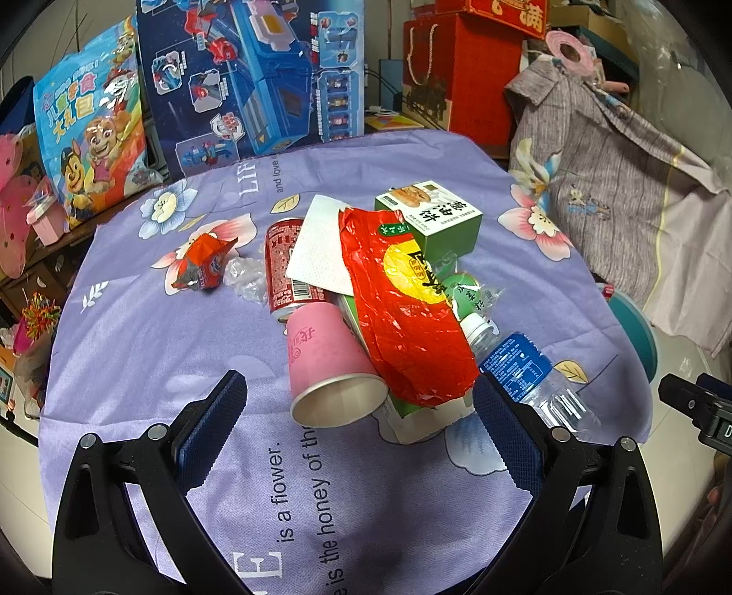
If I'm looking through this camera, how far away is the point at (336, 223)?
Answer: 26.6 cm
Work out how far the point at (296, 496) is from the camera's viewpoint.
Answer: 17.1 cm
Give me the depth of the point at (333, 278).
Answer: 24.3 cm
